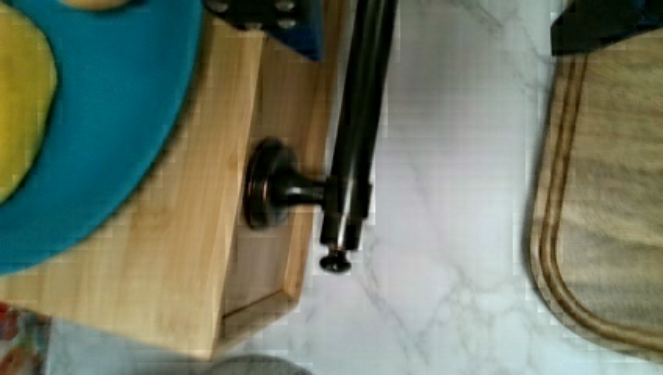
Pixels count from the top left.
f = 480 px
Distance (the spot at [265, 97], the spot at [161, 303]) (meters) ... 0.11
the spot at [501, 308] depth estimate (meters) ... 0.31
the spot at [574, 266] observed depth (meters) ... 0.28
range the spot at [501, 308] to the spot at [577, 299] (meters) ... 0.05
the spot at [50, 266] distance from lens (meters) ... 0.24
direct distance the spot at [519, 25]–the spot at [574, 266] (meters) ... 0.15
distance from camera to the spot at [161, 303] (meters) ... 0.22
the spot at [265, 97] vs the spot at [577, 299] nearer ... spot at [265, 97]
